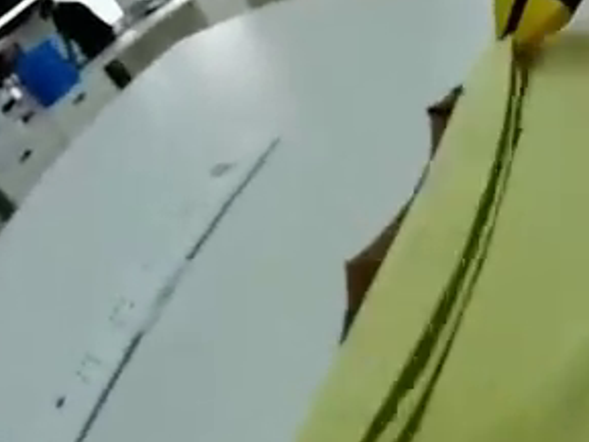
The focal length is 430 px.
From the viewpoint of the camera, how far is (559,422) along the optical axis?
9.9 cm

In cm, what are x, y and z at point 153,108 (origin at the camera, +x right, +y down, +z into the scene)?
(-19.1, -16.1, 56.7)

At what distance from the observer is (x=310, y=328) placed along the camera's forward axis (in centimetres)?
17.5

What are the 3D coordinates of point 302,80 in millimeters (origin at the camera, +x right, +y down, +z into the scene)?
(6, -125, 370)

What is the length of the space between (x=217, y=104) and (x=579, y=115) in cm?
34.0

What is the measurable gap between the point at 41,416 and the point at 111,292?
9.9 cm

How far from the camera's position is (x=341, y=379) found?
138mm

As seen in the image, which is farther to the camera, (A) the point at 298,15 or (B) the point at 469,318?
(A) the point at 298,15

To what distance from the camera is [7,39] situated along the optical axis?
4.895 meters

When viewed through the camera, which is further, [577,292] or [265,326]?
[265,326]

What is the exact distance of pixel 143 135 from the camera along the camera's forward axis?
501mm

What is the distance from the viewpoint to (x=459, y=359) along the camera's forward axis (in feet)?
0.423

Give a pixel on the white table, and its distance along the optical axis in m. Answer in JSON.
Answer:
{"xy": [137, 243], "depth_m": 0.308}

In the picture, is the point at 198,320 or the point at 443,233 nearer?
the point at 443,233

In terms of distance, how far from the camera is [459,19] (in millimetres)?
337

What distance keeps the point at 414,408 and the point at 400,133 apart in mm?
166

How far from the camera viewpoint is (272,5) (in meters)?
0.722

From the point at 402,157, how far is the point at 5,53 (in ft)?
17.343
